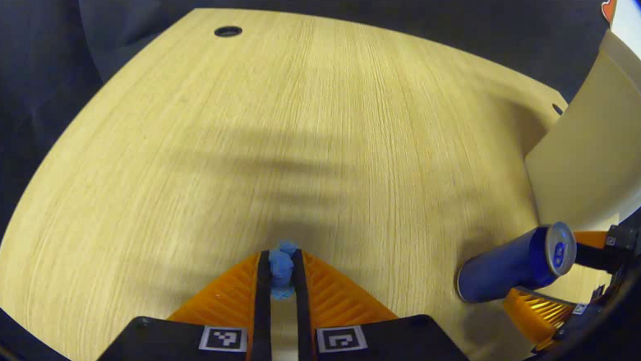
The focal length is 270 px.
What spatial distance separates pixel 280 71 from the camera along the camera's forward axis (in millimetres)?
329

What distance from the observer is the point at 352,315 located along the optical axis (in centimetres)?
8.6

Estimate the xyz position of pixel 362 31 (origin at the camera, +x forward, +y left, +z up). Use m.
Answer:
(0.433, -0.095, 0.322)

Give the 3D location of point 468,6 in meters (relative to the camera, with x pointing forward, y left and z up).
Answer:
(0.362, -0.328, 0.377)

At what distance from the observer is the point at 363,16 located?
0.428m

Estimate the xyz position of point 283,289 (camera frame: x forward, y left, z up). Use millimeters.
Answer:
(118, 16, -61)

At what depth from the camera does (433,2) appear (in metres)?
0.372

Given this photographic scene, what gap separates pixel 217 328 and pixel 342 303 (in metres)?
0.049

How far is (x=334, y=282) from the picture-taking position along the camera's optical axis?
11.0 cm

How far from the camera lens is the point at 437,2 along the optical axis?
37.0 centimetres

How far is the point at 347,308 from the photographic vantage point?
0.090 m

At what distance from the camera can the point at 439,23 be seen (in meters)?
0.423

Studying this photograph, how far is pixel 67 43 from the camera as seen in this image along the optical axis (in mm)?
213
